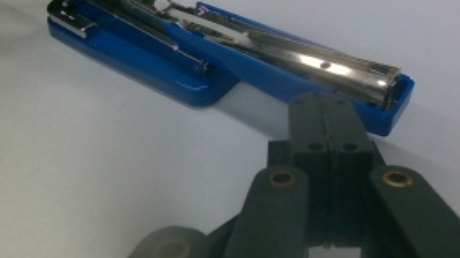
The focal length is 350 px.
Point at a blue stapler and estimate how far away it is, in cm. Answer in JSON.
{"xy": [190, 49], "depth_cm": 16.5}
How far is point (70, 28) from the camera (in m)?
0.197
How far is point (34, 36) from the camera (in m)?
0.214
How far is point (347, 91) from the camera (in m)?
0.128
